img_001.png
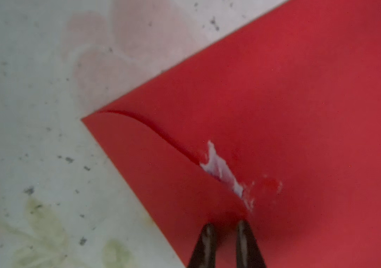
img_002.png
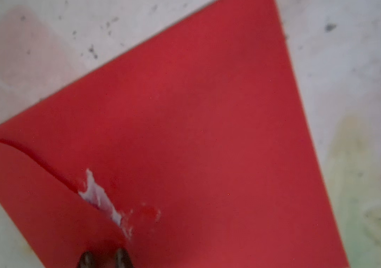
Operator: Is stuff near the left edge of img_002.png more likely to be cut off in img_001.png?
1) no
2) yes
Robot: 1) no
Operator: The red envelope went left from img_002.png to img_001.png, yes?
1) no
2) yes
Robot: 1) no
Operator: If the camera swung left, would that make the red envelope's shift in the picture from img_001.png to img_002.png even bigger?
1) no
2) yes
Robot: 1) no
